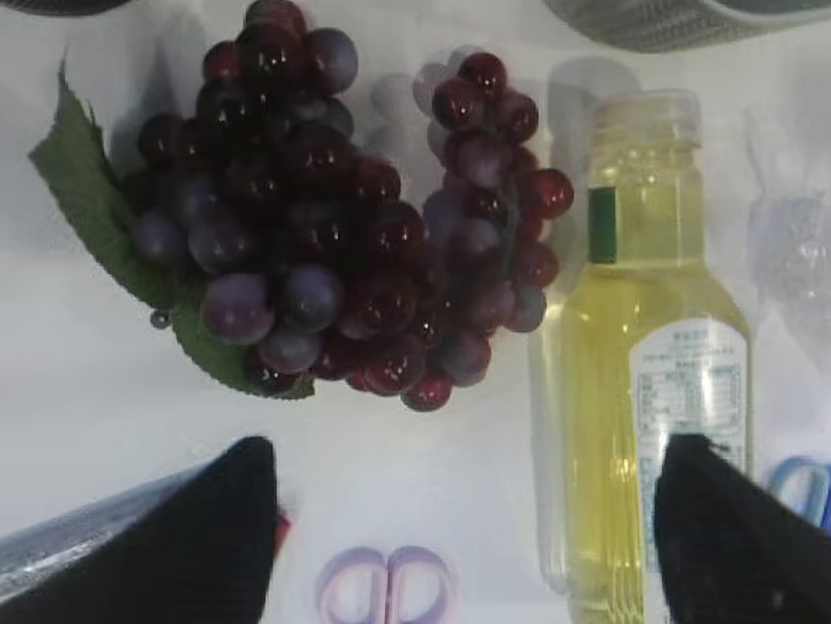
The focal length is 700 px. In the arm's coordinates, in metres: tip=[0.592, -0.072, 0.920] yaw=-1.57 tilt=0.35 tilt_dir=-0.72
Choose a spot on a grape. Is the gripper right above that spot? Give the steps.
Grape: pixel (320, 216)
Where the gripper would land: (397, 378)
Gap right in the image ~ -0.021 m
Gap up in the image ~ 0.046 m
Image right, in the arm's axes = (cos(yaw), sin(yaw)) = (cos(-1.57), sin(-1.57)) = (0.001, -1.000)
Image up, in the arm's axes = (-sin(yaw), cos(yaw)) = (1.000, 0.001)
Move = gap right * image right + gap up * image up = -0.021 * (0.001, -1.000) + 0.046 * (1.000, 0.001) = (0.046, 0.021) m
New position = tip + move = (0.592, -0.072) + (0.046, 0.021) = (0.638, -0.051) m
Distance to move = sqrt(0.046**2 + 0.021**2) = 0.051 m
Lined up (within 0.02 m)? 0.051 >= 0.02, so no
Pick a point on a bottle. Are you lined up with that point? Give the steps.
Bottle: pixel (648, 393)
Where the gripper would land: (397, 378)
Gap right in the image ~ 0.085 m
Gap up in the image ~ -0.010 m
Image right, in the arm's axes = (cos(yaw), sin(yaw)) = (cos(-1.57), sin(-1.57)) = (0.001, -1.000)
Image up, in the arm's axes = (-sin(yaw), cos(yaw)) = (1.000, 0.001)
Move = gap right * image right + gap up * image up = 0.085 * (0.001, -1.000) + (-0.010) * (1.000, 0.001) = (-0.010, -0.085) m
New position = tip + move = (0.592, -0.072) + (-0.010, -0.085) = (0.582, -0.157) m
Distance to move = sqrt((-0.010)**2 + (-0.085)**2) = 0.086 m
Lined up (within 0.02 m)? 0.086 >= 0.02, so no
